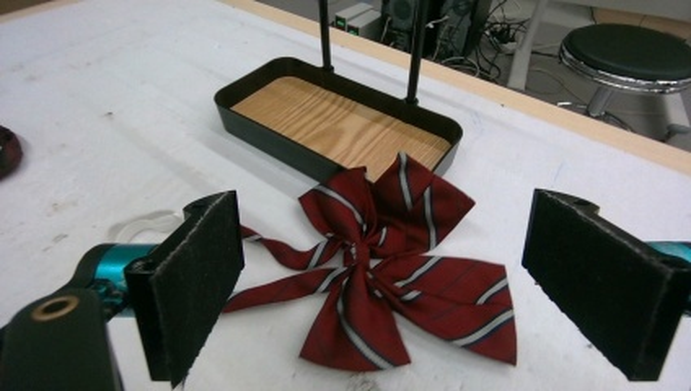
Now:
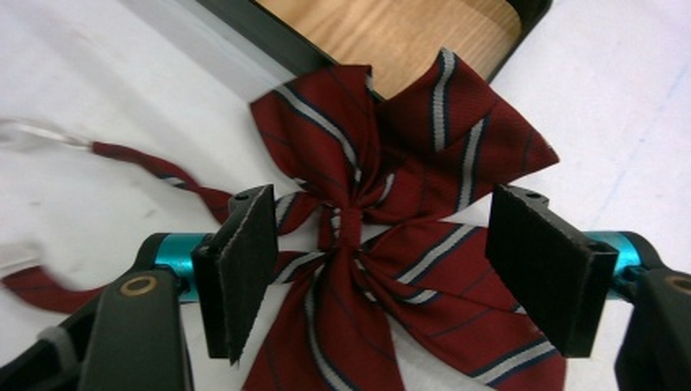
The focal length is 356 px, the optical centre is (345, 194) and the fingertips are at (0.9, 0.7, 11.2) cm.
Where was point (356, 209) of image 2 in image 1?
[365, 244]
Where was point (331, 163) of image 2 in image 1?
[348, 222]
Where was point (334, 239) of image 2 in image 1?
[353, 260]
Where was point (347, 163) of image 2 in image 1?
[357, 222]
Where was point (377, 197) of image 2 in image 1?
[377, 240]
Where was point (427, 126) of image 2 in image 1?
[400, 194]
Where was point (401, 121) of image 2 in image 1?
[385, 194]
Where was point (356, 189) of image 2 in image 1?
[364, 234]
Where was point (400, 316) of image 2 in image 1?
[399, 307]
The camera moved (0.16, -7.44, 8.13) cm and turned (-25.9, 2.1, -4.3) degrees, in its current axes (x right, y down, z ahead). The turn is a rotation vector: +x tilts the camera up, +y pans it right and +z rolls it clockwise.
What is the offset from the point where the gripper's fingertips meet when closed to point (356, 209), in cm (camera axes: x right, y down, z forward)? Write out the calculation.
In image 1: (365, 244)
Lens distortion: small
Corrected for the turn = (365, 244) rotated by (25.9, -2.1, 4.3) degrees = (355, 80)
Parallax in y = 80 − 209 = -129 px
Pixels from centre = 80 − 194 = -114 px
Depth = (focal length × move down − pixels from centre × move ahead) / parallax = (356 × (-7.44) − (-114) × 8.13) / (-129) = (-2648.64 − (-926.82)) / (-129) = -1721.82 / (-129) = 13.3 cm
Right of the camera = (x − centre x) × depth / focal length = (356 − 345) × 13.3 / 356 = 0.4 cm
Down from the camera = (y − centre y) × depth / focal length = (209 − 194) × 13.3 / 356 = 0.6 cm
From the fingertips = (right, down, depth) − fingertips = (0.4, 0.6, 13.3) − (0.9, 0.7, 11.2) = (-0.5, -0.1, 2.1) cm
Would closing now pinch that exact spot? no
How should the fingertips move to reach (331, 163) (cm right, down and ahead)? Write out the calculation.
In image 1: (348, 222)
Lens distortion: small
Corrected for the turn = (348, 222) rotated by (25.9, -2.1, 4.3) degrees = (339, 54)
Parallax in y = 54 − 163 = -109 px
Pixels from centre = 54 − 194 = -140 px
Depth = (focal length × move down − pixels from centre × move ahead) / parallax = (356 × (-7.44) − (-140) × 8.13) / (-109) = (-2648.64 − (-1138.2)) / (-109) = -1510.44 / (-109) = 13.9 cm
Right of the camera = (x − centre x) × depth / focal length = (331 − 345) × 13.9 / 356 = -0.5 cm
Down from the camera = (y − centre y) × depth / focal length = (163 − 194) × 13.9 / 356 = -1.2 cm
From the fingertips = (right, down, depth) − fingertips = (-0.5, -1.2, 13.9) − (0.9, 0.7, 11.2) = (-1.4, -1.9, 2.7) cm
Would closing now pinch that exact spot? no
